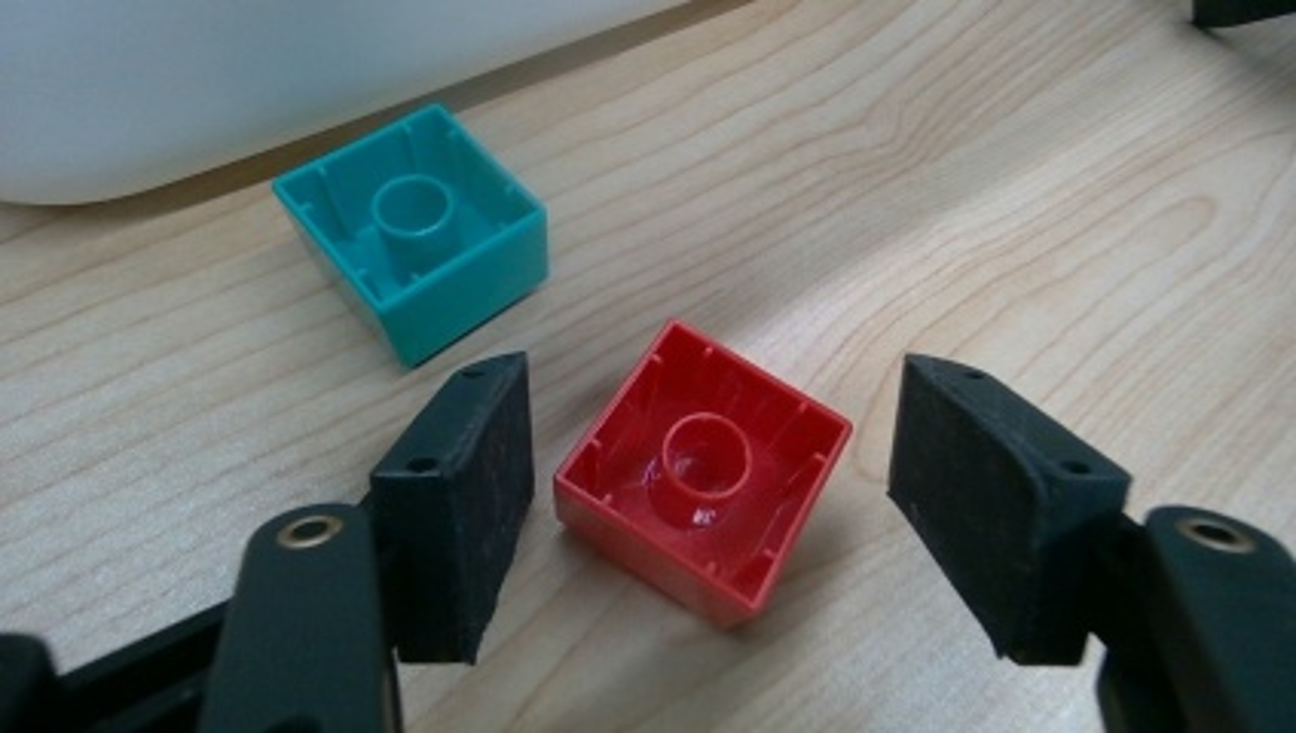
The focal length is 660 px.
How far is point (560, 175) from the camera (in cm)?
14.2
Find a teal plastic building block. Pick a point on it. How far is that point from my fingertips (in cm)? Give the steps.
Where the fingertips would meet: pixel (709, 405), depth ≈ 11.2 cm
Teal plastic building block: pixel (420, 221), depth ≈ 11.3 cm
Ahead = object depth − fingertip depth = 11.3 − 11.2 = 0.1 cm
Right of the fingertips ≈ -4.9 cm
Down from the fingertips ≈ -3.1 cm
Distance = √(ahead² + right² + down²) = √(0.1² + (-4.9)² + (-3.1)²) = 5.8 cm
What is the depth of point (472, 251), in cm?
10.2
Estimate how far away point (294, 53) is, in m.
0.112
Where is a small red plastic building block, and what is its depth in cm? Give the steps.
Position in the image: (695, 532)
Opposite edges: (639, 574), (760, 373)
Size in the image = √((760 − 639)² + (574 − 373)²) = 235 px
Physical size ≈ 3.5 cm
Distance from the camera = focal length × physical size / size in the image = 660 × 3.5 / 235 = 9.8 cm
